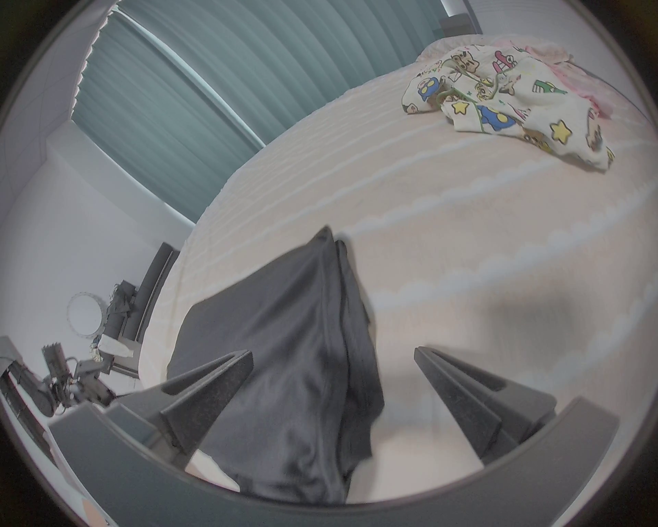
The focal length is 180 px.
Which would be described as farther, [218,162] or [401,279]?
[218,162]

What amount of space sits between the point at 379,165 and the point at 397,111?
208 mm

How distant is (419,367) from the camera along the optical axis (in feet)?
0.293

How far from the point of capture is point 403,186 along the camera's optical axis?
16.8 cm

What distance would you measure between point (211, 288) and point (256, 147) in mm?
1572

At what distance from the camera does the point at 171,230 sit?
69.48 inches

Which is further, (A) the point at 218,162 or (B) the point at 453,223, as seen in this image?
(A) the point at 218,162

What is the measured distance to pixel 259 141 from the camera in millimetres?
1290

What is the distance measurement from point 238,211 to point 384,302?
48.2 centimetres

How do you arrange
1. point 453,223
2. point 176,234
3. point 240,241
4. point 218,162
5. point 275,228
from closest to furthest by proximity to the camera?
point 453,223
point 275,228
point 240,241
point 218,162
point 176,234

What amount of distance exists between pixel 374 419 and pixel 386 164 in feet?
0.839

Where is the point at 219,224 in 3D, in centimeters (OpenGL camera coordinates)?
(-35.8, 12.9, -52.3)

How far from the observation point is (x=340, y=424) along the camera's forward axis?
0.287 ft

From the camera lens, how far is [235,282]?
25.5cm

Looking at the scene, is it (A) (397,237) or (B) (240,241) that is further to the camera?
(B) (240,241)

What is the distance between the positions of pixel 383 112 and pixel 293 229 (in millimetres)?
340

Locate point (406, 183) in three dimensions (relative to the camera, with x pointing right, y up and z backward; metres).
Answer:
(0.082, 0.083, -0.168)

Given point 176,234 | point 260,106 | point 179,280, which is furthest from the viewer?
point 176,234

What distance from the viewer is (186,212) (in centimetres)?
191.0

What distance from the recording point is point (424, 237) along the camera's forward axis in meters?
0.130

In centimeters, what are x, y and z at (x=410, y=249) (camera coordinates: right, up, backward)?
(6.4, 1.1, -13.3)

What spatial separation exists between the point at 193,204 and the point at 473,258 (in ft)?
8.509

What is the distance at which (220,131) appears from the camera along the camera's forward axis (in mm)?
1184
